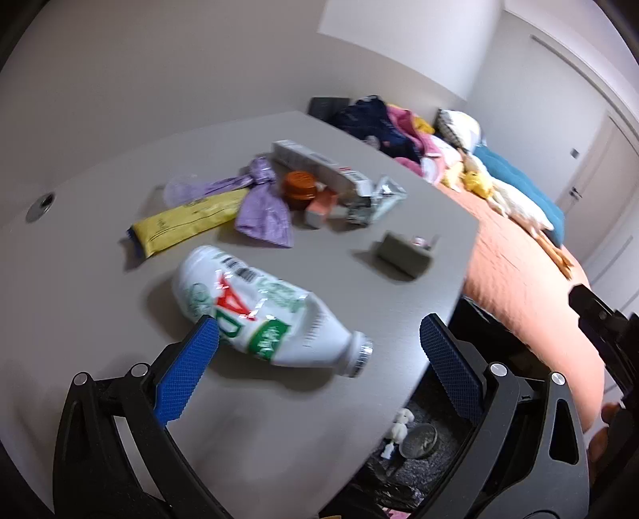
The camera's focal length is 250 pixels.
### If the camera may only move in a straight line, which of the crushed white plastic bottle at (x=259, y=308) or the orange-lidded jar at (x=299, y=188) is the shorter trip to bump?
the crushed white plastic bottle

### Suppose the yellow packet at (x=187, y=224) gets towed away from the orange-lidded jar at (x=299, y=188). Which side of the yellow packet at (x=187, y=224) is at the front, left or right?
left

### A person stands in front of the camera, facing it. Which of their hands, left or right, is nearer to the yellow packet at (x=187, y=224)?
right

